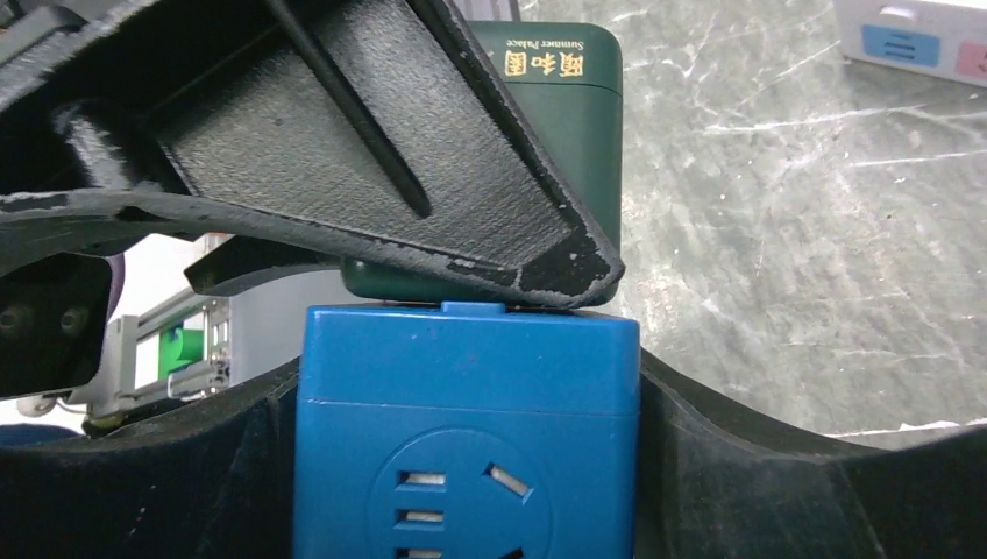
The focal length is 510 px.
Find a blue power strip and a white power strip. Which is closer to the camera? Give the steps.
Blue power strip: pixel (467, 439), depth ≈ 8.4 cm
White power strip: pixel (916, 35), depth ≈ 23.6 cm
Depths: 8.4 < 23.6
Answer: blue power strip
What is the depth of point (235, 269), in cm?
15.4
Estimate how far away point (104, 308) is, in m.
0.16
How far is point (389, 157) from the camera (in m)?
0.09
